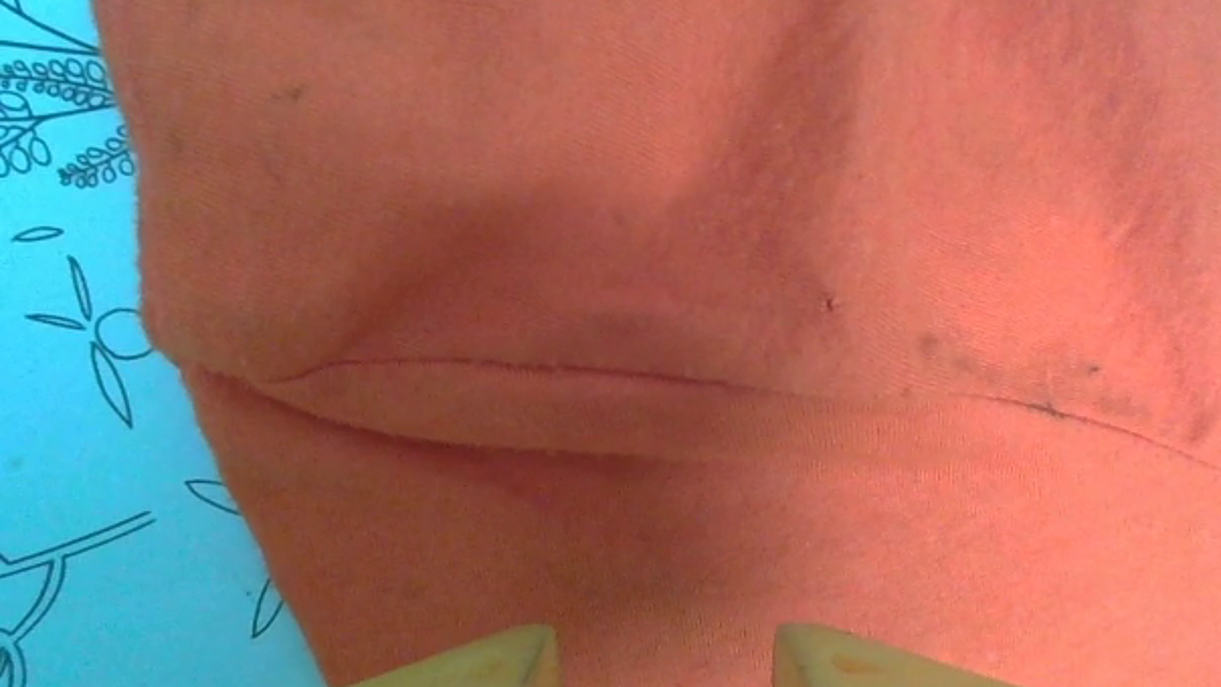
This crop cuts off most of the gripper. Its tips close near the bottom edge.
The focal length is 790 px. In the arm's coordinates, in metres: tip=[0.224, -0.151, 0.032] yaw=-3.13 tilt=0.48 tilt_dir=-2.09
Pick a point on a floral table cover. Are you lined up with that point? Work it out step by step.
Floral table cover: pixel (61, 494)
Going straight down, the gripper lands at: (631, 604)
Error right in the image ≈ -0.072 m
Error up in the image ≈ 0.021 m
Image right, in the arm's axes = (cos(yaw), sin(yaw)) = (cos(-3.13), sin(-3.13)) = (-1.000, -0.012)
Image up, in the arm's axes = (-sin(yaw), cos(yaw)) = (0.012, -1.000)
Move = error right · image right + error up · image up = -0.072 · (-1.000, -0.012) + 0.021 · (0.012, -1.000) = (0.072, -0.020) m
Goal = tip + move = (0.224, -0.151) + (0.072, -0.020) = (0.296, -0.171) m
Length of the move = √(0.072² + (-0.020)²) = 0.075 m
Lined up (within 0.02 m)? 0.075 ≥ 0.02, so no
